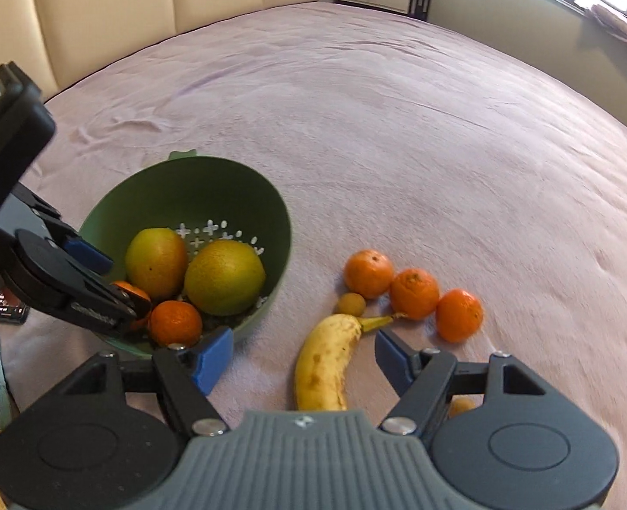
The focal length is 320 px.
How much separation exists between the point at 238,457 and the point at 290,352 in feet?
0.746

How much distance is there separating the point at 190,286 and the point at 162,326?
42 mm

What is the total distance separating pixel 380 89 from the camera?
0.595 m

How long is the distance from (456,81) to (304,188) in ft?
1.938

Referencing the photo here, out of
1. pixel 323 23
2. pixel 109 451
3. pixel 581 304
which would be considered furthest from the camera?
pixel 323 23

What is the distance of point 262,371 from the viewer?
0.258 meters

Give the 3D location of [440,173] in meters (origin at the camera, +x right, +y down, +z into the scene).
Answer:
(0.181, -0.115, 0.428)

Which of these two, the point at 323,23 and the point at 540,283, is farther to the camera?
the point at 323,23

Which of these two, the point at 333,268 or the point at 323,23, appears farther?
the point at 323,23

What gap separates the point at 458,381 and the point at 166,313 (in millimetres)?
227

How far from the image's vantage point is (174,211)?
327 millimetres

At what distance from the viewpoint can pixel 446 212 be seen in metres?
0.379

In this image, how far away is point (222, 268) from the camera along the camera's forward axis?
0.252 meters

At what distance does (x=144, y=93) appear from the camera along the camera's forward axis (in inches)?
22.71

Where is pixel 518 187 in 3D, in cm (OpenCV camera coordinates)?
(31.9, -10.5, 42.4)

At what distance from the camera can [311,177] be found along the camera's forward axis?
0.405m

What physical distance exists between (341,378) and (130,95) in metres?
0.704

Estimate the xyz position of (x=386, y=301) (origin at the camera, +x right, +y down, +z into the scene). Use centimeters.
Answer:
(6.9, 4.5, 30.3)

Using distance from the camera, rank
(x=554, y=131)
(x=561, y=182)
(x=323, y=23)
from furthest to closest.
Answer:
(x=323, y=23)
(x=554, y=131)
(x=561, y=182)

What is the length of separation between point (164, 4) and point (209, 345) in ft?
3.879

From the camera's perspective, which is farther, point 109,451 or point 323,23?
point 323,23

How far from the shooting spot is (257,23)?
0.951 metres

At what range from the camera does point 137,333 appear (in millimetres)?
245
